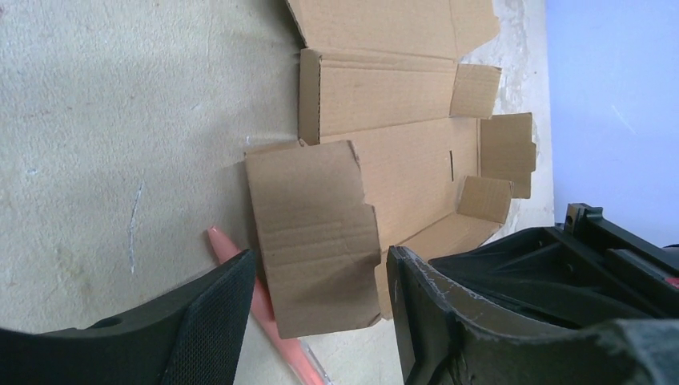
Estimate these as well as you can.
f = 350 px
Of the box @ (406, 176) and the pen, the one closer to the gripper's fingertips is the pen.
